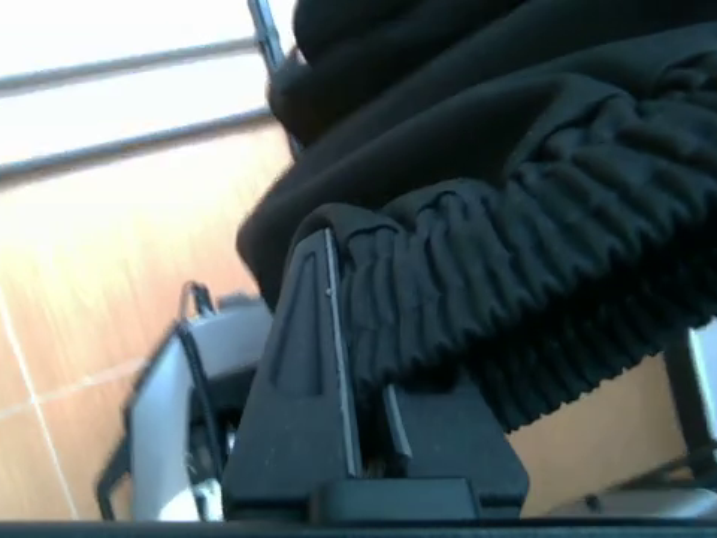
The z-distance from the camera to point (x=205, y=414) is 75.6 cm.
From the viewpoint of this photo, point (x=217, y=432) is 77.5 cm away.
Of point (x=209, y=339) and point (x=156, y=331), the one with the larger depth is point (x=156, y=331).
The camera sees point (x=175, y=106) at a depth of 98.4 cm.
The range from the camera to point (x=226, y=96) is 103.2 cm.
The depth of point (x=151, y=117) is 96.3 cm.
